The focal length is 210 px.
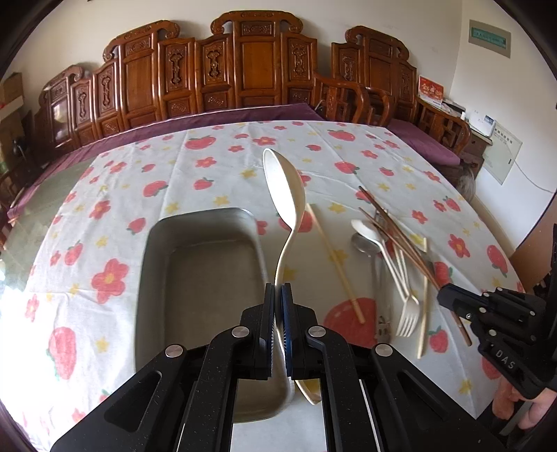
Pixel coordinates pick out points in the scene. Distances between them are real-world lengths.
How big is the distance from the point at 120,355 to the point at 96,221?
258 millimetres

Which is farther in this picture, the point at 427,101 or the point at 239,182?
the point at 427,101

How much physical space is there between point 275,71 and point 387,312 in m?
1.258

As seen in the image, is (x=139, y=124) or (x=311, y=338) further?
(x=139, y=124)

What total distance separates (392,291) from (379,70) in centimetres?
148.2

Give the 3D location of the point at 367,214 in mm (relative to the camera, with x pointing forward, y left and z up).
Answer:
(312, -138, 35)

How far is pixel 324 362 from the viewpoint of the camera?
0.213ft

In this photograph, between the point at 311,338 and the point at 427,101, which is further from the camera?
the point at 427,101

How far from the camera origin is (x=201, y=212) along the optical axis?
232mm

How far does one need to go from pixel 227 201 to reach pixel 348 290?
21.9 centimetres

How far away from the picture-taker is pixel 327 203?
331 mm

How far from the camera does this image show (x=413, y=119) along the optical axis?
45.63 inches

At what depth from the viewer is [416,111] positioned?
1.112 metres

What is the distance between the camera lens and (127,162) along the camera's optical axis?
0.423 m

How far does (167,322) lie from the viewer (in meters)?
0.194

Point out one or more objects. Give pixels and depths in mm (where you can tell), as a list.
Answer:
- grey metal tray (153,243): 208 mm
- cream plastic spoon (283,187)

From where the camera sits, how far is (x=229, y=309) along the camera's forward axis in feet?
0.695

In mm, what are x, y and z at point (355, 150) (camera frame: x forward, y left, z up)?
(474, -191, 212)
